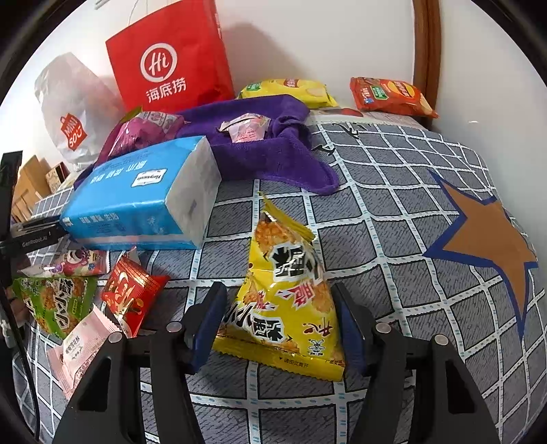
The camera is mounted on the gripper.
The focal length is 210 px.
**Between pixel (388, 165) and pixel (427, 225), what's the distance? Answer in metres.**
approximately 0.087 metres

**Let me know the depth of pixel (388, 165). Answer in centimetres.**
approximately 19.6 centimetres

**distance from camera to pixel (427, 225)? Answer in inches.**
approximately 5.5 inches

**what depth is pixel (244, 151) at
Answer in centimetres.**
approximately 17.6 centimetres

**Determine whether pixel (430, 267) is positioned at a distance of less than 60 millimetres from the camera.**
no

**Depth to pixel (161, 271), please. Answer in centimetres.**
approximately 13.9 centimetres

